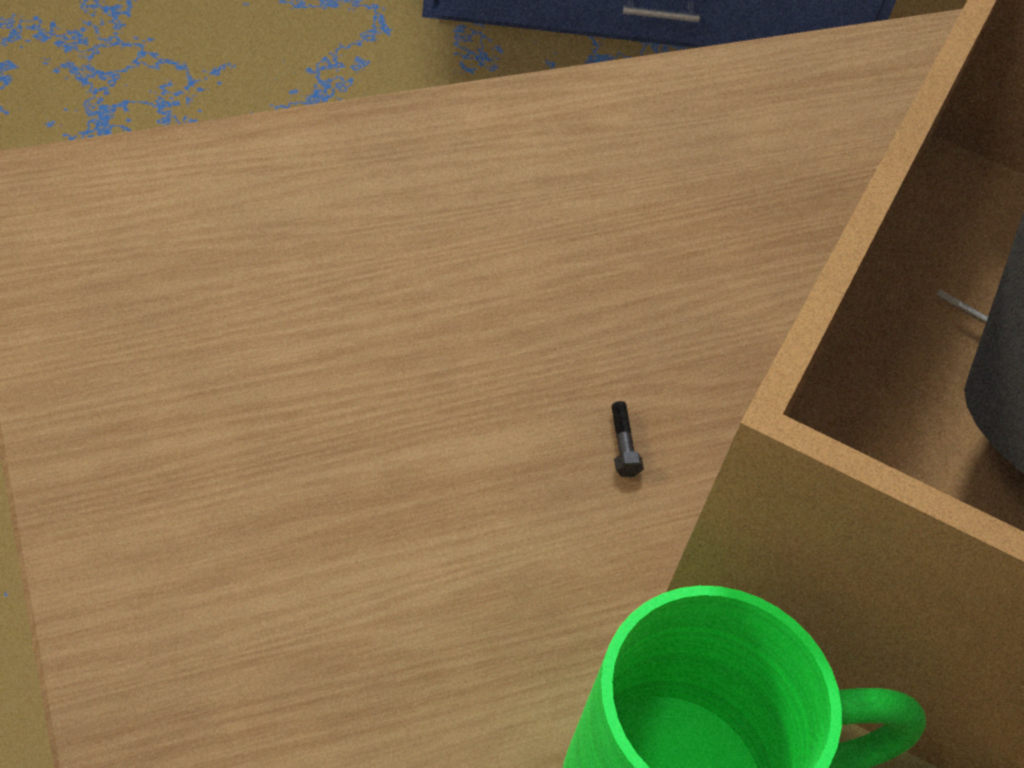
Input: How far is the point at <921, 9> from where the picture was taken? In centimetres, please. Leave out the unit.
Output: 217.5
Input: How far is the bolt at <627, 453> from where the picture was taken? In centimetres, please. Leave out the unit.
Output: 51.7
Input: How far is the mug at <729, 693> from where the picture was taken? In centimetres, please. Leave out the unit.
Output: 45.1
Input: How far is the point at <609, 731> from where the picture was taken? In centimetres, please. Leave out the unit.
Output: 38.3
Input: How far is the point at <780, 99> from where the picture was taken? In centimetres, please. Leave out the unit.
Output: 65.6
